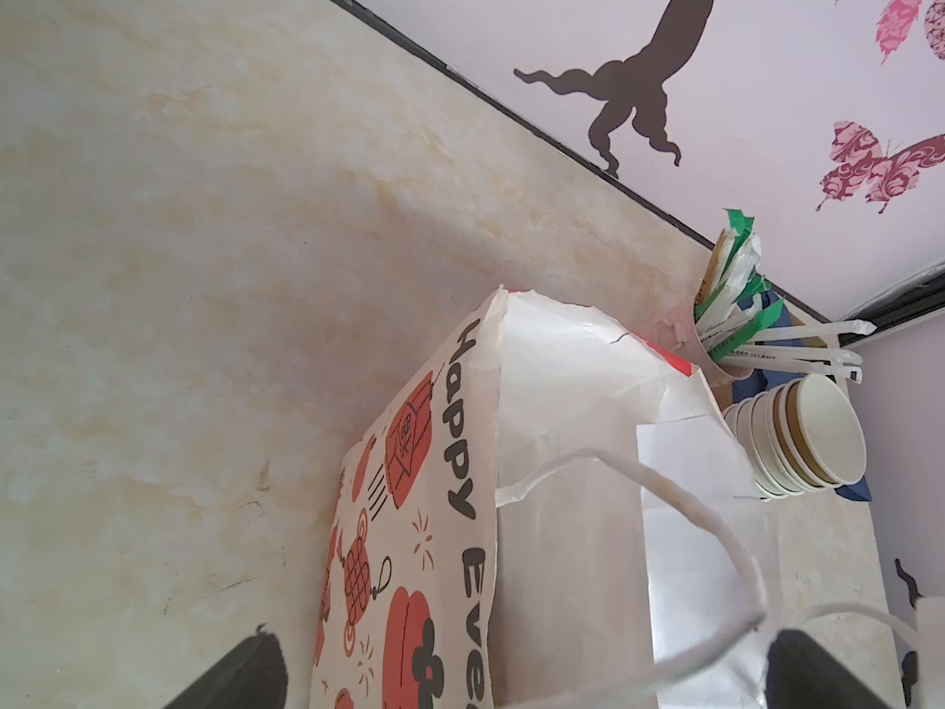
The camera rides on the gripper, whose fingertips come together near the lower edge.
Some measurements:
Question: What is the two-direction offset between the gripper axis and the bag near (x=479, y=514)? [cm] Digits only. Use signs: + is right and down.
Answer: (-1.2, 2.0)

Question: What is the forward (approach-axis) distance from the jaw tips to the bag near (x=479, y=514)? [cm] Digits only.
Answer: 6.3

